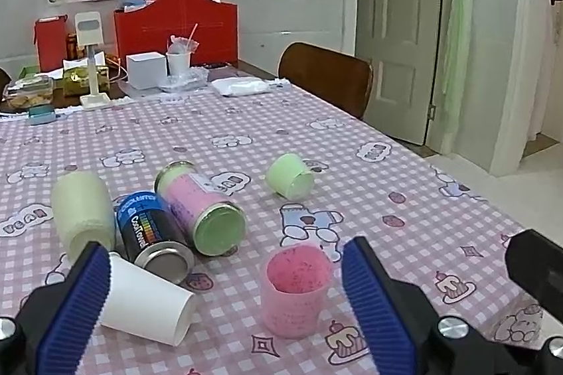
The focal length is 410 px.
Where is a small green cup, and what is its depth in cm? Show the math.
Pixel: (288, 177)
Endpoints: (274, 161), (308, 195)
Size in the image = sqrt((308 - 274)^2 + (195 - 161)^2) = 48 px
Real size ≈ 6.9 cm
Distance from the camera = focal length * real size / size in the image = 410 * 6.9 / 48 = 58.9 cm
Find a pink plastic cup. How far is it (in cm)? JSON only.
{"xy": [295, 279], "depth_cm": 36.5}
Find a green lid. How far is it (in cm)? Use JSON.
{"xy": [222, 225], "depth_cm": 45.3}
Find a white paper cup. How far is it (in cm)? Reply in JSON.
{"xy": [145, 306], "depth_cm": 32.5}
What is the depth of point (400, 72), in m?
2.47
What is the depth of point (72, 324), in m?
0.09
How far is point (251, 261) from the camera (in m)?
0.46
